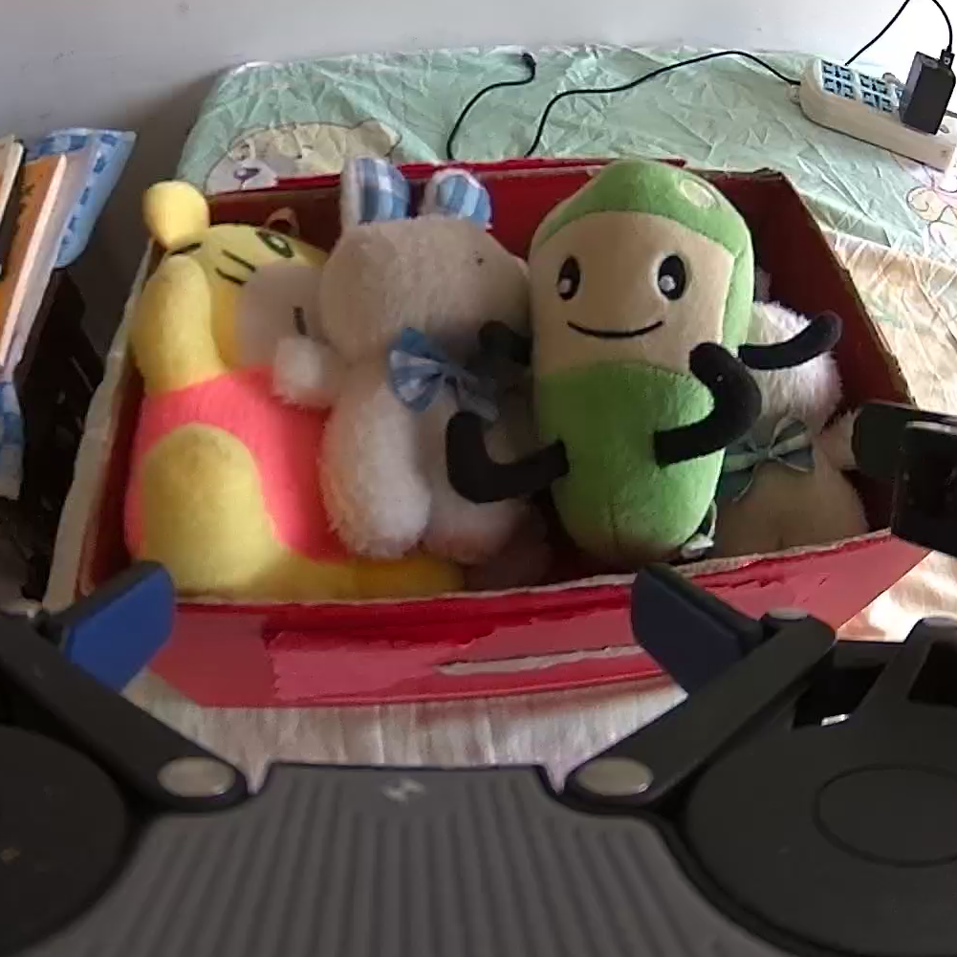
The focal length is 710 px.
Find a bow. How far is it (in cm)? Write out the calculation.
Pixel: (415, 362)
Endpoints: (422, 410), (456, 364)
Span in pixels = √((456 - 422)² + (410 - 364)²) = 57 px
Actual span ≈ 1.8 cm
Distance from the camera = focal length · actual span / span in pixels = 710 · 1.8 / 57 = 22.4 cm
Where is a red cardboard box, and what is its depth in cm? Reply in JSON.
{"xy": [564, 635], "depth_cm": 20.7}
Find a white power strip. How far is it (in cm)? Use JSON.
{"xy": [840, 99], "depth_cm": 51.8}
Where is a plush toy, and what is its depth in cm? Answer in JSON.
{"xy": [224, 501], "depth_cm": 17.0}
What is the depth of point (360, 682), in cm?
24.3
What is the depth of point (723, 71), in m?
0.592
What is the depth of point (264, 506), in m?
0.189
